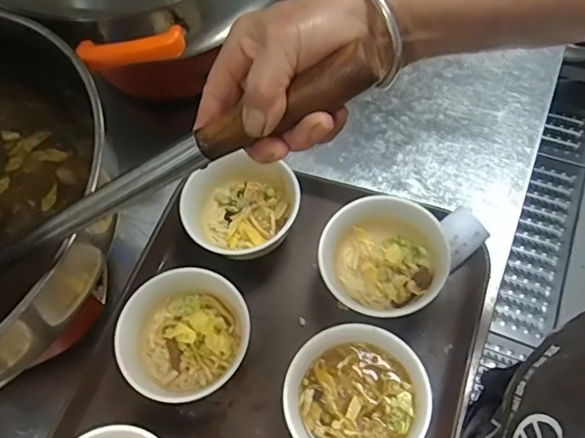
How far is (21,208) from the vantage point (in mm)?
516

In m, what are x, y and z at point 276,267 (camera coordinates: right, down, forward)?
(-0.019, 0.057, 0.622)

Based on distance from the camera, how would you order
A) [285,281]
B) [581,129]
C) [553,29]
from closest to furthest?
[553,29], [285,281], [581,129]

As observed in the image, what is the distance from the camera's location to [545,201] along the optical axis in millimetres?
1597

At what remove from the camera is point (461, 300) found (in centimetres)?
57.5

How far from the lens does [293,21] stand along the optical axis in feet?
0.87

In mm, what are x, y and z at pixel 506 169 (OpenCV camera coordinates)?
(270, -62, 668)

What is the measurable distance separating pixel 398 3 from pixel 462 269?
0.37 meters

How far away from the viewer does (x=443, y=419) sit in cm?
54.0

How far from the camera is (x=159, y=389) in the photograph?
504 millimetres

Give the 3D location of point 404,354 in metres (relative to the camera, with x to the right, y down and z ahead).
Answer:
(0.104, 0.126, 0.493)

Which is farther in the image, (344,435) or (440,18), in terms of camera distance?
(344,435)

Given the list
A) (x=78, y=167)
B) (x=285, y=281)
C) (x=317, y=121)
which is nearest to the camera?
(x=317, y=121)

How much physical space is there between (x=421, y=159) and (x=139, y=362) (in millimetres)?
414

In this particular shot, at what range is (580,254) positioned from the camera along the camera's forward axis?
1.46 meters

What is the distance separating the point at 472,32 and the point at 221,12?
0.42 meters

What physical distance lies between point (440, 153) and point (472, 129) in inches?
2.31

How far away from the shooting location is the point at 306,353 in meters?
0.50

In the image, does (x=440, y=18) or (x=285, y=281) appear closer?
(x=440, y=18)

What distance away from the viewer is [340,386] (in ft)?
1.64

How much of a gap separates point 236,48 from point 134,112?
0.54 metres

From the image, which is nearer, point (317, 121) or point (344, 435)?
point (317, 121)

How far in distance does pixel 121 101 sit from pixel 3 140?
24.8cm
